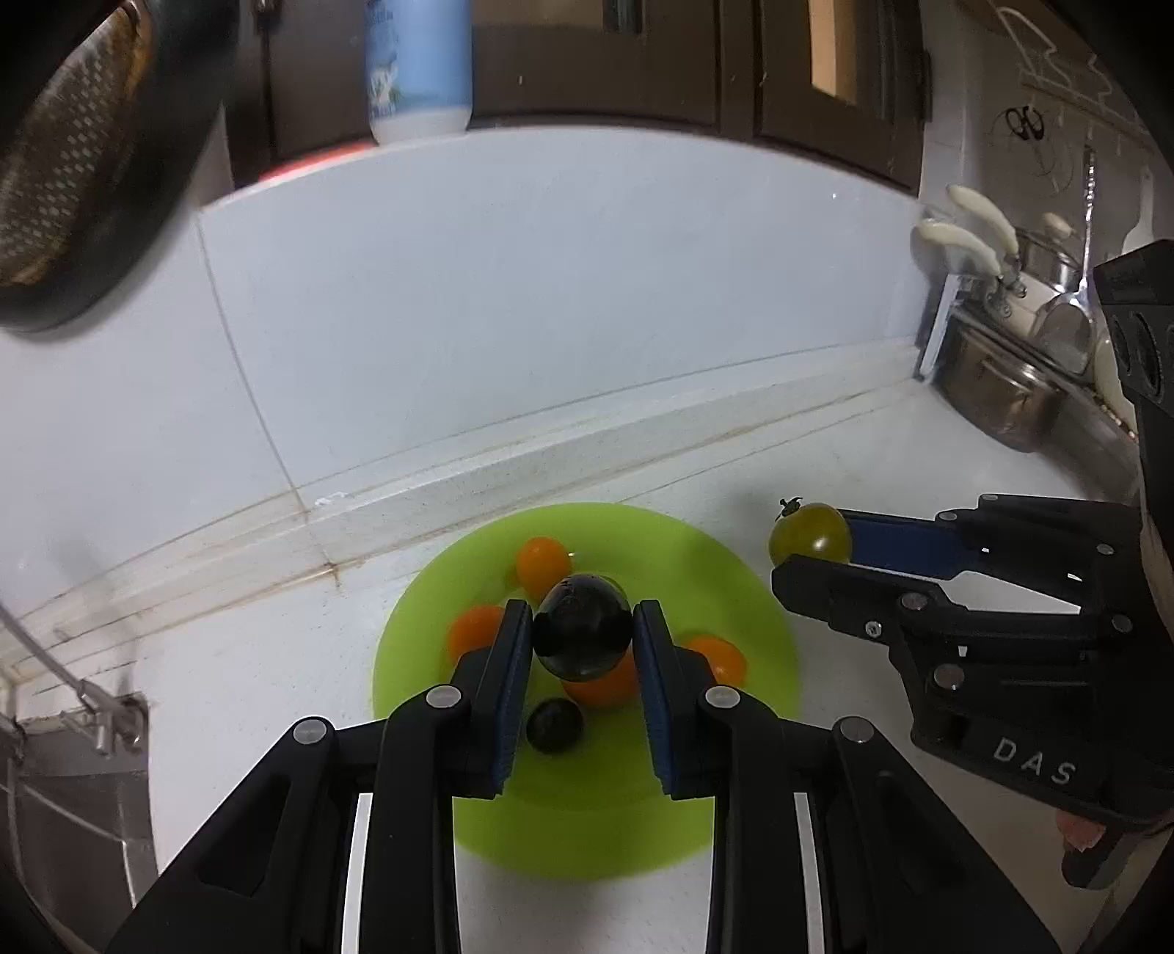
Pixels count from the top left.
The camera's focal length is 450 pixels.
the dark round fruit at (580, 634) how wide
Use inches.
Something like 1.0 inches.
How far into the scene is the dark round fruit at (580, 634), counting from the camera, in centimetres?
10.8 centimetres or so.
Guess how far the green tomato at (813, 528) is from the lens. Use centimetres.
About 12.5 centimetres.
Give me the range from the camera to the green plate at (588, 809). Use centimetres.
16.4 centimetres.
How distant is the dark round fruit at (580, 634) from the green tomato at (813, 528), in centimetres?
Looks like 7.7 centimetres.
